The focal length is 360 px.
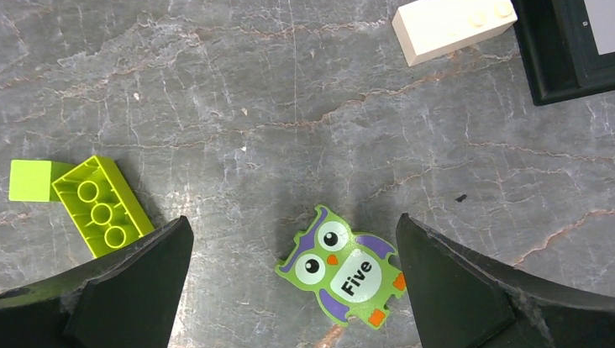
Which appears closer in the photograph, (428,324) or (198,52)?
(428,324)

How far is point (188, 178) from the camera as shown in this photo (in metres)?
0.231

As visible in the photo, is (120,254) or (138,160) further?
(138,160)

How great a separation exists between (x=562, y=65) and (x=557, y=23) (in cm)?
2.4

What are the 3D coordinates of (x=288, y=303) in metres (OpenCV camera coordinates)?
(-0.012, 0.081, 0.224)

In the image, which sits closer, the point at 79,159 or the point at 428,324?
the point at 428,324

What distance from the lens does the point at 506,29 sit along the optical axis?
0.751 ft

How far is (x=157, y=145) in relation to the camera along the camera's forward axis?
0.765ft

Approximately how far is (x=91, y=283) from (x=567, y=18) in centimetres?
24.9

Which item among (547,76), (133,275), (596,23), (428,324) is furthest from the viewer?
(547,76)

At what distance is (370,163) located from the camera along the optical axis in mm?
230

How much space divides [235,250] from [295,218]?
43mm

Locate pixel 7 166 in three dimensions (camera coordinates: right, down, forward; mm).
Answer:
(-199, -5, 233)

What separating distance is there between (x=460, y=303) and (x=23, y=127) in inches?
10.89

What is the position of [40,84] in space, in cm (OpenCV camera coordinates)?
(-17.9, -6.0, 23.8)

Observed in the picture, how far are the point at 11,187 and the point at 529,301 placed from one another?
10.18 inches

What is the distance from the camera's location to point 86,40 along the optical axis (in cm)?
24.0

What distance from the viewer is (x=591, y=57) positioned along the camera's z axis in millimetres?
197

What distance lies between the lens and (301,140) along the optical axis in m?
0.232

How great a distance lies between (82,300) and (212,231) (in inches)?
6.19

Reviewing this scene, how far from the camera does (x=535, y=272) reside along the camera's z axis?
8.81 inches

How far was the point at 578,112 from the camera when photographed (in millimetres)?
232

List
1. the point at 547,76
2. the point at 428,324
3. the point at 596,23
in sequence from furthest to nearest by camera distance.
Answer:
the point at 547,76 → the point at 596,23 → the point at 428,324
